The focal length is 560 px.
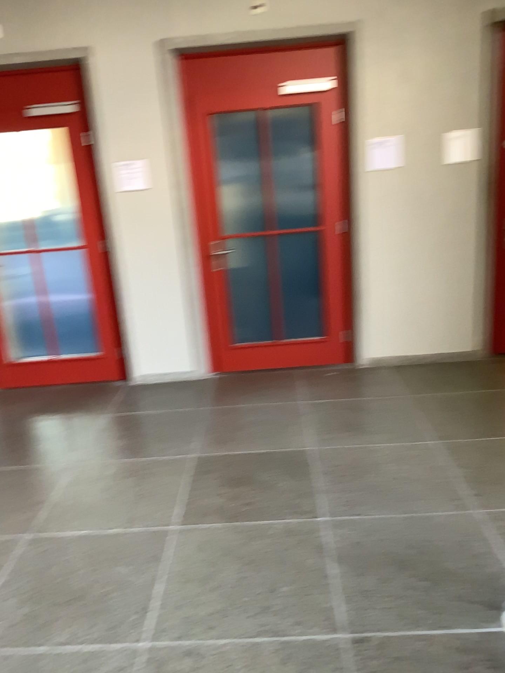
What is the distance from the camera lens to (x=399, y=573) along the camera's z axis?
2.19 m

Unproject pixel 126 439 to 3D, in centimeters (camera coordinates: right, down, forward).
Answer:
(-81, 66, 352)

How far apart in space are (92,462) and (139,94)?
2.54m

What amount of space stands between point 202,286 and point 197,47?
170 centimetres

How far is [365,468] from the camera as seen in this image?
296cm

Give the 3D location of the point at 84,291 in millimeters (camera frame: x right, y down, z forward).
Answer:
(-1387, -350, 4551)

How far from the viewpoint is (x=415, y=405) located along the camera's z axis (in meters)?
3.68

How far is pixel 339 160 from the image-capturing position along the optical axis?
4102 millimetres

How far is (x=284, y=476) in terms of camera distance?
295 centimetres

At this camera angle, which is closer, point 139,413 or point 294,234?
point 139,413

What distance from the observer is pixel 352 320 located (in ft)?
14.4

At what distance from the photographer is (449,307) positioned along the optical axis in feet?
14.3

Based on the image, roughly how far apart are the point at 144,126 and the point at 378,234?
6.20ft

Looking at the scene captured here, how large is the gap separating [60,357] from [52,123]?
1.85m

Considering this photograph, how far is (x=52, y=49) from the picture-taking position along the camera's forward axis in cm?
387

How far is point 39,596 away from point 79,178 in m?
2.98

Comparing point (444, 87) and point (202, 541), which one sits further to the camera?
point (444, 87)

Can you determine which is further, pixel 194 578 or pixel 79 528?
pixel 79 528

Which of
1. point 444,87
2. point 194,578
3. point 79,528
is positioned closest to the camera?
point 194,578

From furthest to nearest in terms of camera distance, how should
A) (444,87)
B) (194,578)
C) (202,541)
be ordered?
(444,87) > (202,541) > (194,578)

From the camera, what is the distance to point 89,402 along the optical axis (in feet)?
13.7

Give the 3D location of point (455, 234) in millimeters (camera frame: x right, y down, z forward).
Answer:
(1521, -759, 4195)

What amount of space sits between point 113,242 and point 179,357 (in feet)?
3.41
